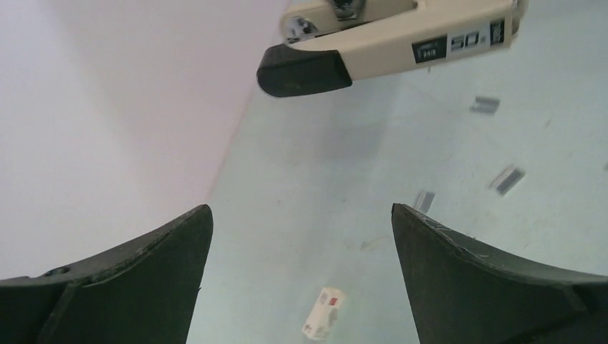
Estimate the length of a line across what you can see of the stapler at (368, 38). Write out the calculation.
Real span ~ 14.2 cm
Edge pixels: (264, 53), (522, 17)
Apparent span = sqrt((522 - 264)**2 + (53 - 17)**2) = 260 px
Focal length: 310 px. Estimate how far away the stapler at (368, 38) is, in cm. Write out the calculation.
Depth = focal length * real span / apparent span = 310 * 14.2 / 260 = 16.9 cm
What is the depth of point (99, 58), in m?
0.538
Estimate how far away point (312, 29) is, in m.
0.210
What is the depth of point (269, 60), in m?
0.196
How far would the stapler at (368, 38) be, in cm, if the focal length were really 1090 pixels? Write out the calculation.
Depth = focal length * real span / apparent span = 1090 * 14.2 / 260 = 59.5 cm
